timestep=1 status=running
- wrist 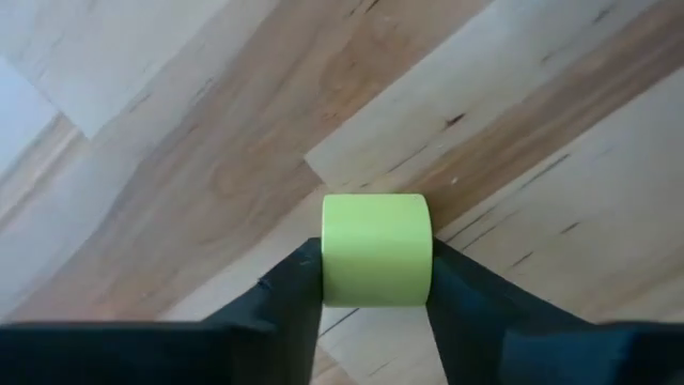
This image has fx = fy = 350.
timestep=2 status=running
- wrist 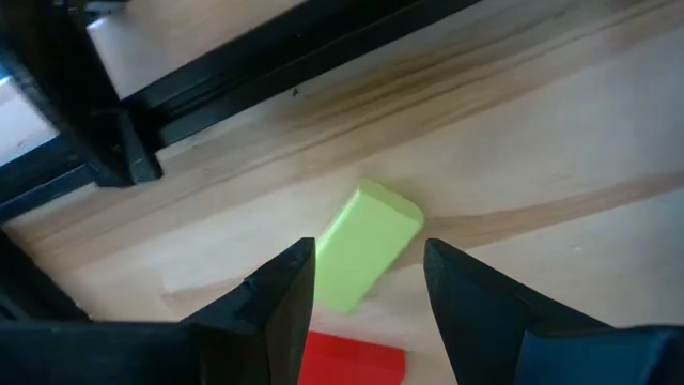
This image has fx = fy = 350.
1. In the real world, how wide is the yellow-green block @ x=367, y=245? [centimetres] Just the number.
3.0
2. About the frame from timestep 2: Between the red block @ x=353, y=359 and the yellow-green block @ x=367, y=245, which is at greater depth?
red block
